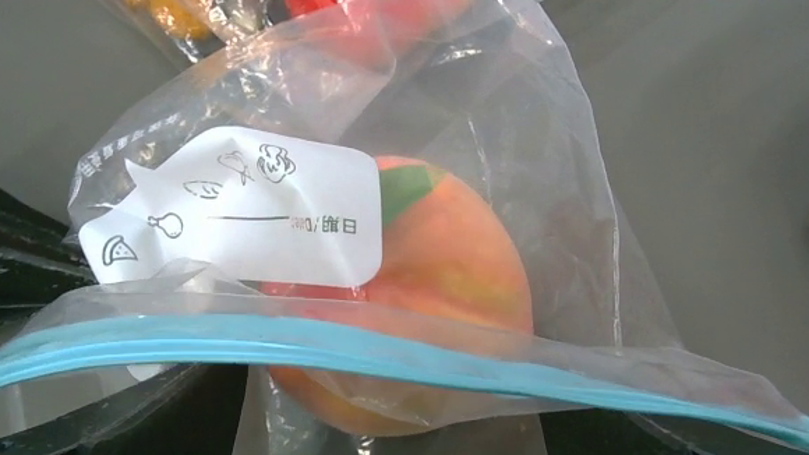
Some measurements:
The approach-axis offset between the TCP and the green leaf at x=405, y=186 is 1.1 in.
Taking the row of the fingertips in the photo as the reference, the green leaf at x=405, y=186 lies above it.
